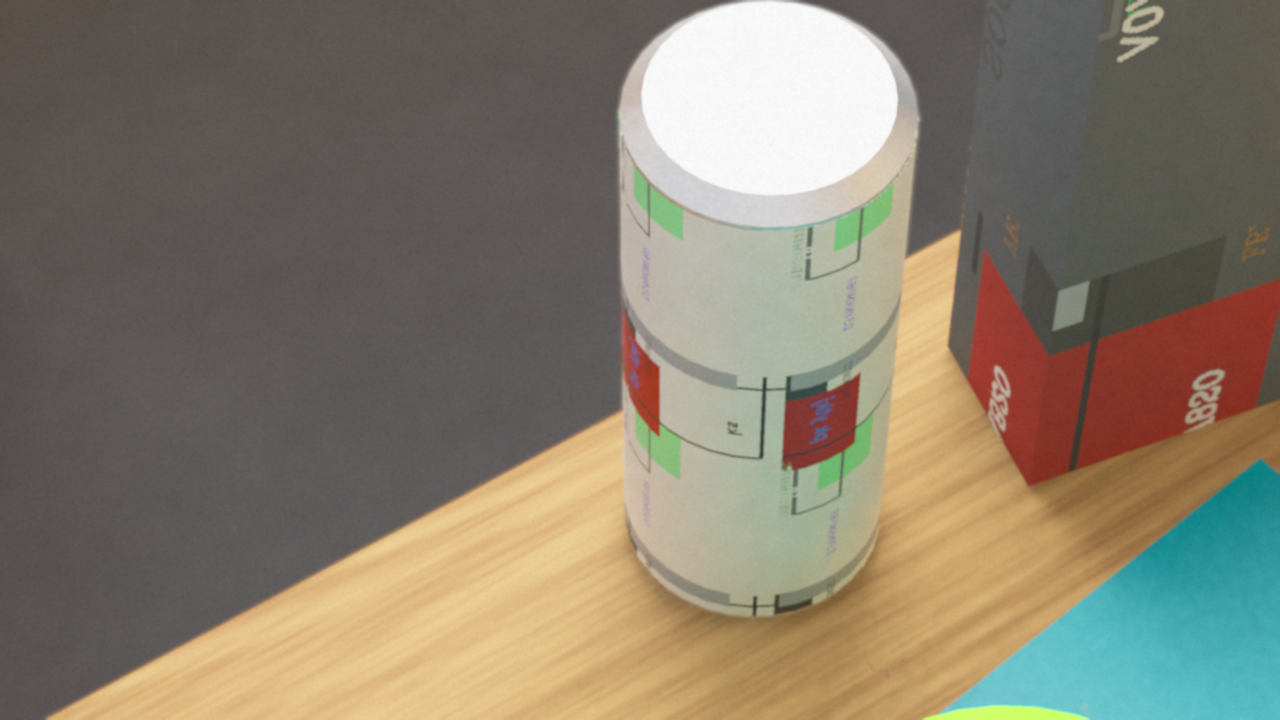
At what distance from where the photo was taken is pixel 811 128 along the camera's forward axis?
58.9cm

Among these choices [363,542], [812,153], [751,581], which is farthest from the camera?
[363,542]

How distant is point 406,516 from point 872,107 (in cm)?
123.5

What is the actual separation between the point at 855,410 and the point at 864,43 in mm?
75

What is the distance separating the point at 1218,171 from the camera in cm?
64.1

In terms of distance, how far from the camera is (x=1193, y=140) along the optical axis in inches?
24.80

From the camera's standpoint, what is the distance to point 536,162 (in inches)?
77.07

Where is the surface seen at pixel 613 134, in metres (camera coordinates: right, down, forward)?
(-0.016, -0.132, 1.970)

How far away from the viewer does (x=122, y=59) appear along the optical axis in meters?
2.007

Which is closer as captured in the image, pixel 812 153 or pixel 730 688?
pixel 812 153

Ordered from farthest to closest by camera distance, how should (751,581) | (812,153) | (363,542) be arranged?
1. (363,542)
2. (751,581)
3. (812,153)

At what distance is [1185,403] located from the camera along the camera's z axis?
70.4 cm

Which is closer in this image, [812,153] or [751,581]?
[812,153]

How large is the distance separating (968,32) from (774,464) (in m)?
1.406

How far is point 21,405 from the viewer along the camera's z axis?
1.854 metres

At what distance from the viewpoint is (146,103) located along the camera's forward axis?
6.515 feet

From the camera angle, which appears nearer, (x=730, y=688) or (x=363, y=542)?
(x=730, y=688)

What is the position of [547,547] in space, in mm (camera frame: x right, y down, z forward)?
(-19, 39, 698)

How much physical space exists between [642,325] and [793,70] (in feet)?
0.193

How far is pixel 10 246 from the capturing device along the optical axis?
6.304ft

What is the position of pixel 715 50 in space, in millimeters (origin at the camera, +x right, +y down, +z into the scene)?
(13, -55, 601)

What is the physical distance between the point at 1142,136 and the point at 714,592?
130mm

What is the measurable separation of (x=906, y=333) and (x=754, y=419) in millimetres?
111
